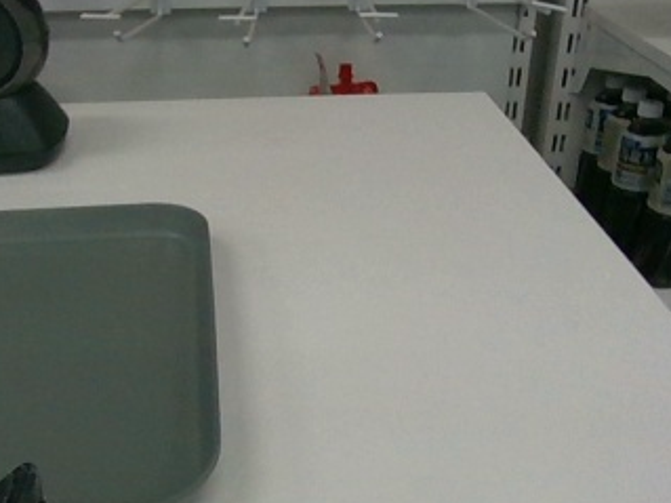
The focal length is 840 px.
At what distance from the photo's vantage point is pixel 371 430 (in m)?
0.357

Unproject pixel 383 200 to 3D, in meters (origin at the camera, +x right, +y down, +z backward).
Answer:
(0.032, -0.034, -0.570)

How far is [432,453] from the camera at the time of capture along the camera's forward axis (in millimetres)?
344

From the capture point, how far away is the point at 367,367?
397 mm

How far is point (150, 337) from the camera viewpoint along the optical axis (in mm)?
408

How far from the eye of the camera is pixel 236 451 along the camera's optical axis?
1.120 feet

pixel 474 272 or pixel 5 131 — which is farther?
pixel 5 131

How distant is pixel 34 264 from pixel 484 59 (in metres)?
0.888

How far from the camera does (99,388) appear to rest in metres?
0.373

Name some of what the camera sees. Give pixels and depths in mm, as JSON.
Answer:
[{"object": "checkout", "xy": [461, 470], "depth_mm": 336}]

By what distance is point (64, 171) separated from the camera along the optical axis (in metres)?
0.607

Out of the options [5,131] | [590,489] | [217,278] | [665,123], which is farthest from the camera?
[665,123]

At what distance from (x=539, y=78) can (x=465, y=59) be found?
0.391 ft

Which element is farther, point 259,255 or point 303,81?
point 303,81

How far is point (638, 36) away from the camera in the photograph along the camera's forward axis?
1010 millimetres

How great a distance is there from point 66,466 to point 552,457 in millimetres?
197

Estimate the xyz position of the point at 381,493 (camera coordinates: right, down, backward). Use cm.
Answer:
(1.8, 9.4, -32.3)

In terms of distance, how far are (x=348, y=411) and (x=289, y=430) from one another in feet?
0.094
